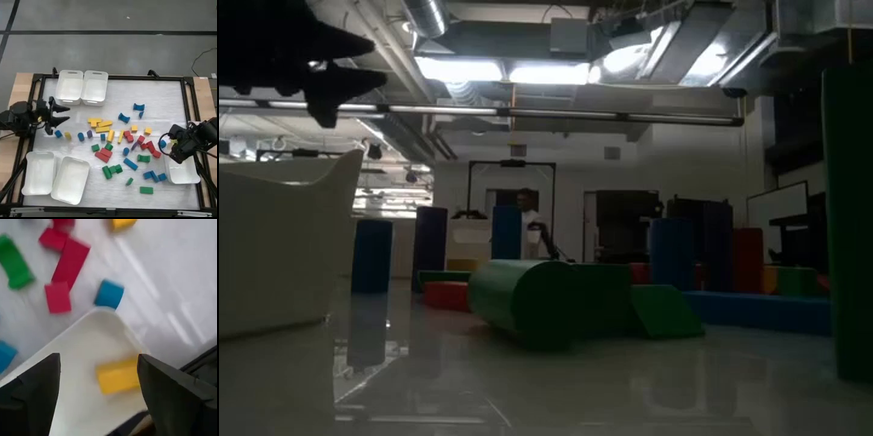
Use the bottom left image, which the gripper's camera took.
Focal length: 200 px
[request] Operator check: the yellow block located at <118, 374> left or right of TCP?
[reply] Easy: right.
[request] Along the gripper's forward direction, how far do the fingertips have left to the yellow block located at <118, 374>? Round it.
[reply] 12 cm or so.
